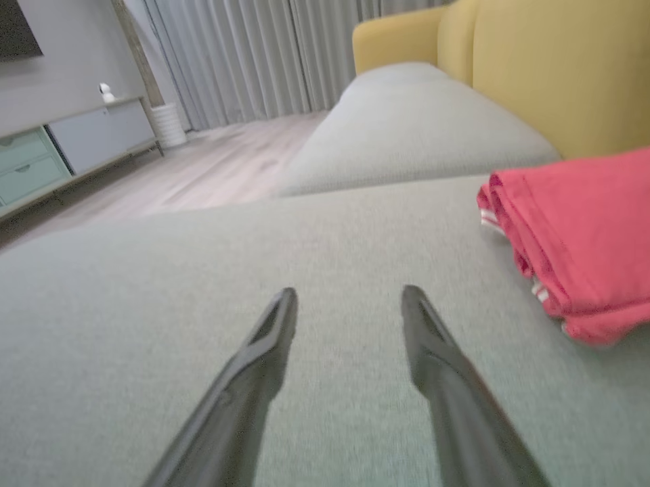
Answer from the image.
The camera is separated from the cabinet @ (26, 170) by one hundred ninety-three centimetres.
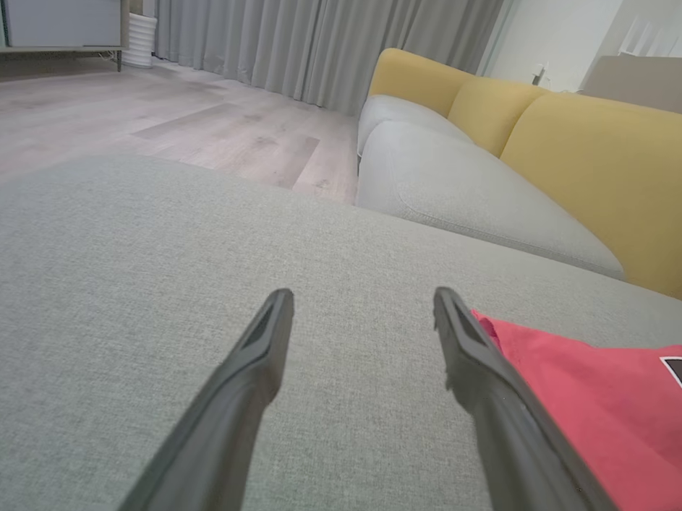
The camera is separated from pixel (676, 457) by nineteen centimetres.
